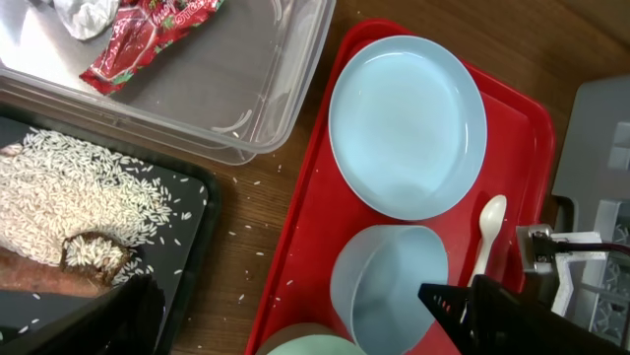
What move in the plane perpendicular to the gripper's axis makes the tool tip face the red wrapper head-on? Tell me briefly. About 128 millimeters to the left and 72 millimeters up.
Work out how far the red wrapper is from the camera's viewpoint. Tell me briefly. The depth is 251 millimeters.
